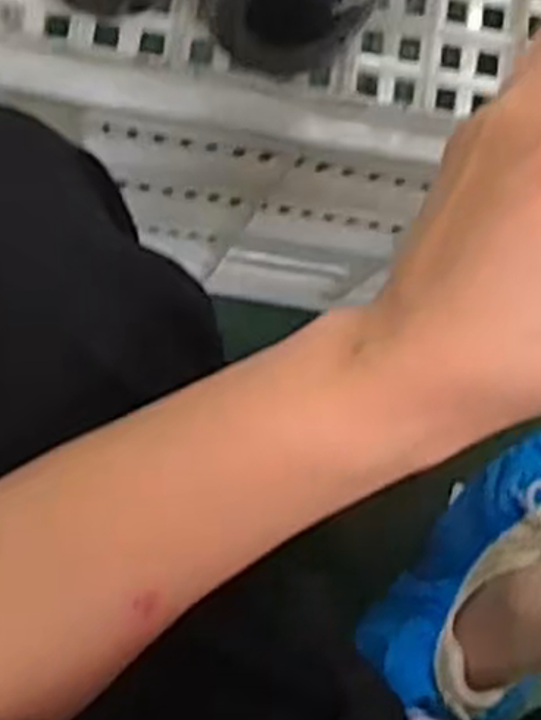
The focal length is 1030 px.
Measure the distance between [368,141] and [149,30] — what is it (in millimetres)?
105

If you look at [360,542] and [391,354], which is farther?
[360,542]

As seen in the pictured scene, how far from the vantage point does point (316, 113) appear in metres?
0.442

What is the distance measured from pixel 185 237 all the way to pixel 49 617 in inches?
17.16

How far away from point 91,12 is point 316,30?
9.4 centimetres

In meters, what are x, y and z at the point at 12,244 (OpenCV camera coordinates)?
(-0.090, -0.040, 0.350)

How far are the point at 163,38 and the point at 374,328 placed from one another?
0.214 metres

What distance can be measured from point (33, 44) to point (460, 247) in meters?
0.239

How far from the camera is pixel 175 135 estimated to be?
500mm

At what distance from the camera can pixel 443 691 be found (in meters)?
0.675

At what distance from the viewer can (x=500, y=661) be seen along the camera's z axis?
0.674 meters

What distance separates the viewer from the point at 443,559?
29.20 inches

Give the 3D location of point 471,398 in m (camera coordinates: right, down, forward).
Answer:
(0.050, 0.010, 0.269)

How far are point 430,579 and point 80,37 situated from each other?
18.34 inches

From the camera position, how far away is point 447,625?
69.7 centimetres

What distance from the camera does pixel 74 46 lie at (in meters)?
0.417

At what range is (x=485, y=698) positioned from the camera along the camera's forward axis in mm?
676

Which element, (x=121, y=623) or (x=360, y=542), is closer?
(x=121, y=623)

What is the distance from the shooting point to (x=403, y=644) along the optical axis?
0.699m

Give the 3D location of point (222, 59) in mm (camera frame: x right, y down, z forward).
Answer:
(-20, -128, 434)
